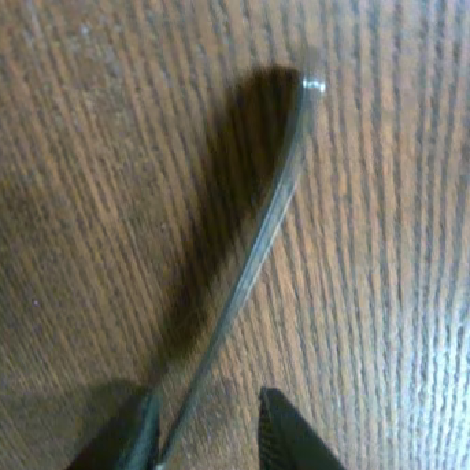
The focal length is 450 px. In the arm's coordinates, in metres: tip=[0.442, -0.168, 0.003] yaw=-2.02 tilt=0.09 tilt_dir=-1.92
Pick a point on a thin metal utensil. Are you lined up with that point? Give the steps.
Thin metal utensil: at (311, 84)
Where the gripper would land: (198, 378)
Gap right in the picture ≈ 0.020 m
Gap up in the picture ≈ 0.065 m
Picture right, in the arm's axes = (cos(yaw), sin(yaw)) = (cos(-2.02), sin(-2.02)) = (-0.434, -0.901)
Picture up, in the arm's axes = (-sin(yaw), cos(yaw)) = (0.901, -0.434)
Move = gap right × picture right + gap up × picture up = 0.020 × (-0.434, -0.901) + 0.065 × (0.901, -0.434) = (0.050, -0.046) m
Goal = tip + move = (0.442, -0.168) + (0.050, -0.046) = (0.492, -0.214) m
Length of the move = √(0.050² + (-0.046)²) = 0.068 m
Lined up (within 0.02 m)? 0.068 ≥ 0.02, so no
